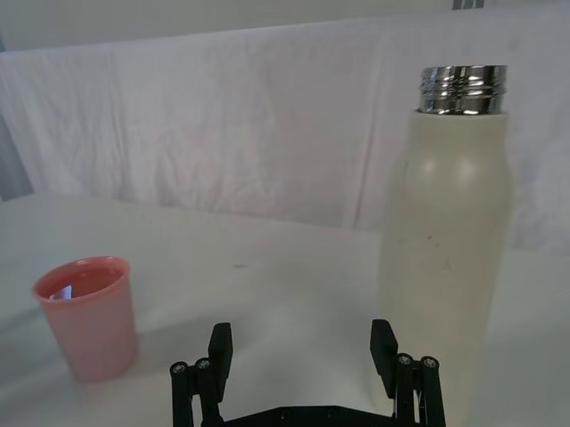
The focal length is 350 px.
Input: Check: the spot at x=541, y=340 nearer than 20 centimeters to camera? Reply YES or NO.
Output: NO
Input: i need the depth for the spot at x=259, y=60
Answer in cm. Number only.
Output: 56.4
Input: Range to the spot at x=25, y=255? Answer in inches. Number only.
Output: 19.2
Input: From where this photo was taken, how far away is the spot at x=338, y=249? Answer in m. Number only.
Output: 0.481
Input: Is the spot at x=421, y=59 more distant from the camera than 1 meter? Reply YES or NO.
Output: NO
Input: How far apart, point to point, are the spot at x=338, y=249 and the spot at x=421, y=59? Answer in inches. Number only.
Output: 11.3
